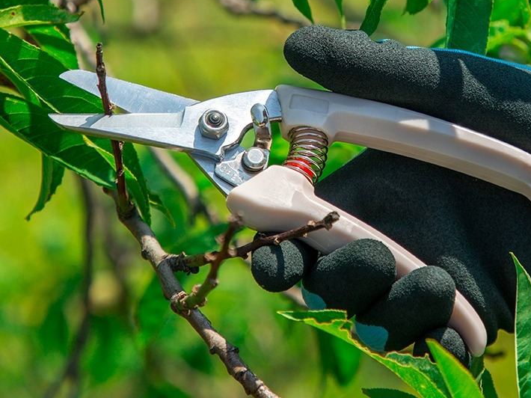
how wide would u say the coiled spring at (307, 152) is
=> roughly 1.5 centimetres
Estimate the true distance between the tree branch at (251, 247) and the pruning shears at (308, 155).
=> That's roughly 4.9 centimetres.
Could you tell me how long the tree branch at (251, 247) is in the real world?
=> I make the tree branch at (251, 247) about 5.9 centimetres.
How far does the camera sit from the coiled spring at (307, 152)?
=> Its depth is about 43.4 centimetres.
